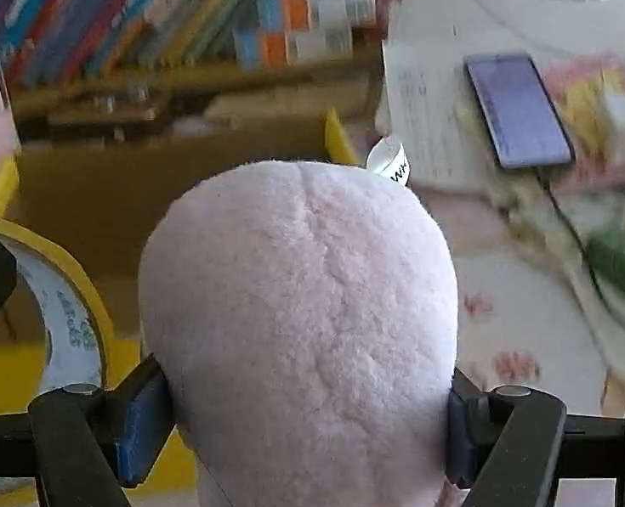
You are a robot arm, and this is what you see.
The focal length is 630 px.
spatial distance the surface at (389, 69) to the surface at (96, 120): 12 inches
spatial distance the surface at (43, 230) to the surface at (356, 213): 16 inches
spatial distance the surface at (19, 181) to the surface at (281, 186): 15 inches
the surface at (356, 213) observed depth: 5 inches
